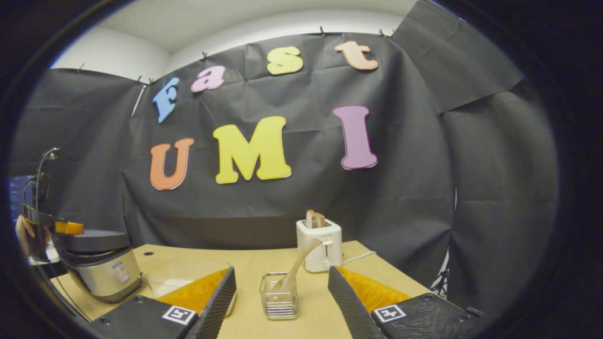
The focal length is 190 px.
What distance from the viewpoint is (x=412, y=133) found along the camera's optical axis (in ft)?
2.378

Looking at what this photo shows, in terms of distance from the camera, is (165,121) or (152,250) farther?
(165,121)

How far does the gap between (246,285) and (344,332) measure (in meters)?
0.336

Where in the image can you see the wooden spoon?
(306, 248)

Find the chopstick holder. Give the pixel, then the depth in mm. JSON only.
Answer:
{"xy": [279, 295], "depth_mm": 273}

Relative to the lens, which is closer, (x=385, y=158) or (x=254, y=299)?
(x=254, y=299)

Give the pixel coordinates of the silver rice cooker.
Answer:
(101, 262)

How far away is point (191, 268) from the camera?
49.1cm

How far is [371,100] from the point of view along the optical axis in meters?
0.768

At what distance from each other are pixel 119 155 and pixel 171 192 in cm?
55.9

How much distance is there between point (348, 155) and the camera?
2.466 feet

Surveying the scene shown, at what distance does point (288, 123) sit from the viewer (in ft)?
2.690

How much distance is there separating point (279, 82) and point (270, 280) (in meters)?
0.940

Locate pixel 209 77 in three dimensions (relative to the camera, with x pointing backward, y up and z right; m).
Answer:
(-0.931, 0.667, -0.514)

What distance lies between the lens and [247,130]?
0.836 m

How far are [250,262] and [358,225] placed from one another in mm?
482

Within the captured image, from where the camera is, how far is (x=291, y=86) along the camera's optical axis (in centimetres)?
85.8

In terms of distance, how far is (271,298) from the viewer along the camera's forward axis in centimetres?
26.8

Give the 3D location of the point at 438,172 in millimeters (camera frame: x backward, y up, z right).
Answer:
(-664, 22, 595)

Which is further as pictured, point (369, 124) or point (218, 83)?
point (218, 83)
